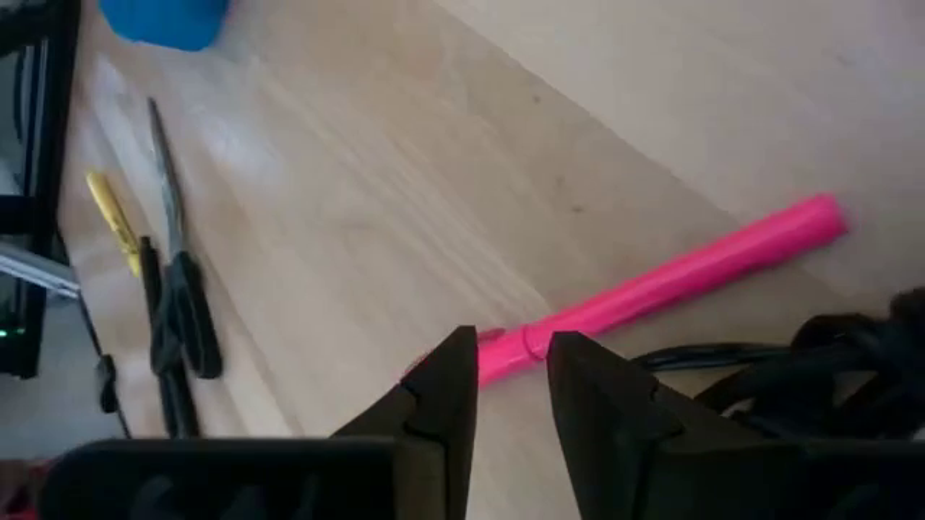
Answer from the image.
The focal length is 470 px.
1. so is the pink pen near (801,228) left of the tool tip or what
No
